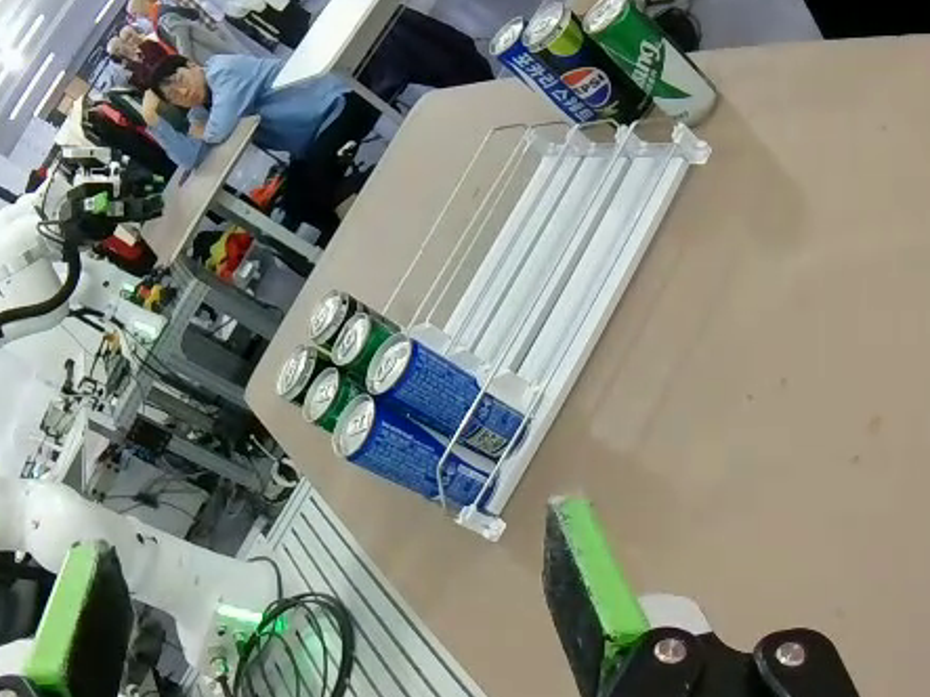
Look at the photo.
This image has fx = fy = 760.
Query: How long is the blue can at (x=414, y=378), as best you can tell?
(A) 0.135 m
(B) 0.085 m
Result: (A)
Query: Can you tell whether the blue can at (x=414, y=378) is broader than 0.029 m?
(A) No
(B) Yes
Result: (B)
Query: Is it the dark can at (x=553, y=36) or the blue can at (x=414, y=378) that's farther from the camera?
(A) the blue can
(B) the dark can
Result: (B)
